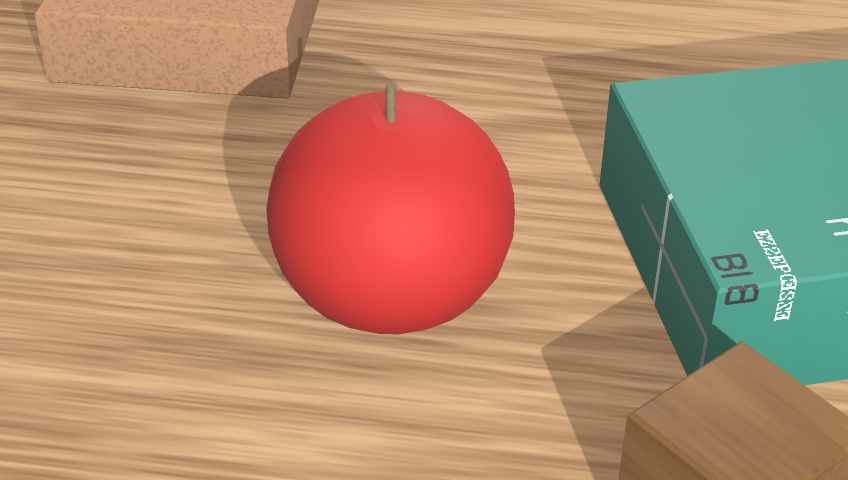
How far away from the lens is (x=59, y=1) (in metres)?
0.474

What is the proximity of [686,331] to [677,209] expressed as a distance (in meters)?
0.031

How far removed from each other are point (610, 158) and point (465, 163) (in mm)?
77

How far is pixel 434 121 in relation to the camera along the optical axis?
37.4 centimetres

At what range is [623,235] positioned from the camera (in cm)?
42.8

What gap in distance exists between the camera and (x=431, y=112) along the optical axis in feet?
1.236

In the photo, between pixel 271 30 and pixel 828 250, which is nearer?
pixel 828 250

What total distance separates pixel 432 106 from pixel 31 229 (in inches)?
5.04

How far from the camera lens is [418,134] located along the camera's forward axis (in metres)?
0.369

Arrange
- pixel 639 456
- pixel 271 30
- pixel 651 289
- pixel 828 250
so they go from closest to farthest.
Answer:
pixel 639 456, pixel 828 250, pixel 651 289, pixel 271 30

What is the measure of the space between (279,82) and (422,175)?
0.419 feet

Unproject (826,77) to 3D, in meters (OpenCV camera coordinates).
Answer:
(0.113, -0.046, 0.426)

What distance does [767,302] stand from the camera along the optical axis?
0.362 meters

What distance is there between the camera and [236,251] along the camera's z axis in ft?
1.390

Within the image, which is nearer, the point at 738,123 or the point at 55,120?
the point at 738,123

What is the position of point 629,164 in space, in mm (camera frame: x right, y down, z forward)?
(56, -21, 415)

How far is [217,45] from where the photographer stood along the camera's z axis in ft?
1.542

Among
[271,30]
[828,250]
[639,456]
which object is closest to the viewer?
[639,456]

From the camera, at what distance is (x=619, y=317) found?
1.327ft

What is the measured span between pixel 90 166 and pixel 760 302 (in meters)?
0.205

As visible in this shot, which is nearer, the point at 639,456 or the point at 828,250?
the point at 639,456

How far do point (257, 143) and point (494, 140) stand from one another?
0.073 m

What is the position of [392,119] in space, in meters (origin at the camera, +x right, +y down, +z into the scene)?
(-0.008, -0.029, 0.371)
